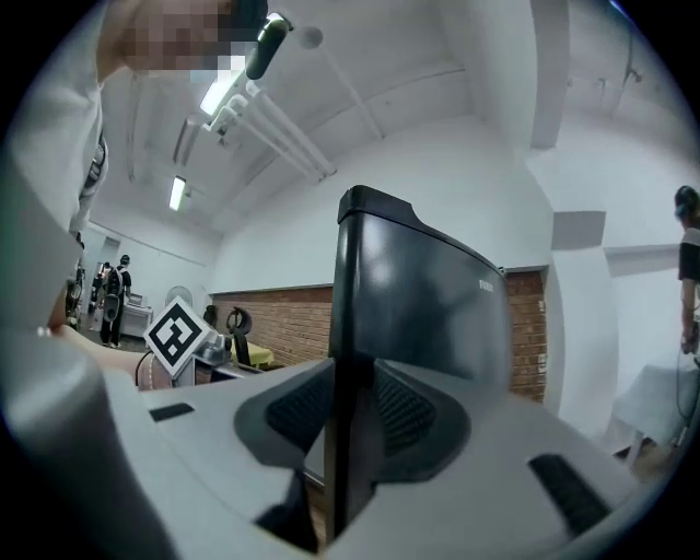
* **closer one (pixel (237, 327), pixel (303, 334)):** pixel (237, 327)
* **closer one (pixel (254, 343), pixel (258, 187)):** pixel (254, 343)
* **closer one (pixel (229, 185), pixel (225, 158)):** pixel (225, 158)
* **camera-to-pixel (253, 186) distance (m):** 2.4
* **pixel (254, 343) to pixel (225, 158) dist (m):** 3.0
